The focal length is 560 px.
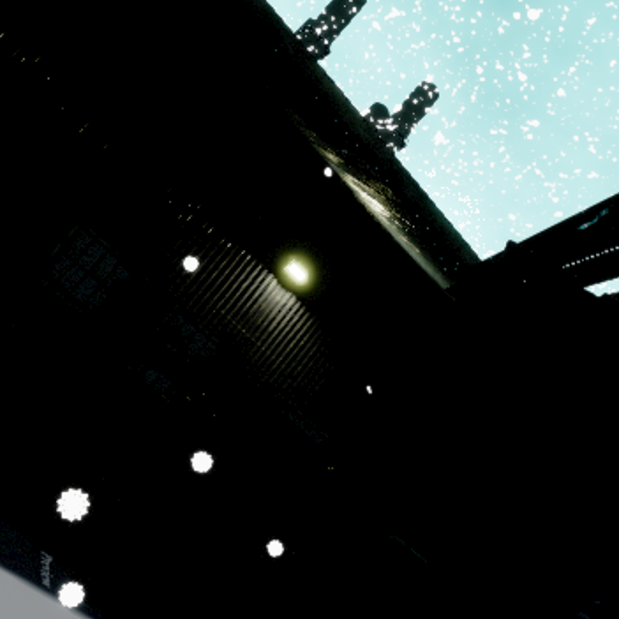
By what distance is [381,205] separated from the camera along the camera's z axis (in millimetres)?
8870

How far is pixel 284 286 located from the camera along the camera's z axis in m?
12.5

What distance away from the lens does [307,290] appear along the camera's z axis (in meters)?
12.8

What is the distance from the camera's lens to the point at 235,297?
12.0 meters

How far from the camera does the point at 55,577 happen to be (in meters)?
5.33

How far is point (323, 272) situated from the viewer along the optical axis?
12.9m

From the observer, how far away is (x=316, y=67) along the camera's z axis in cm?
574
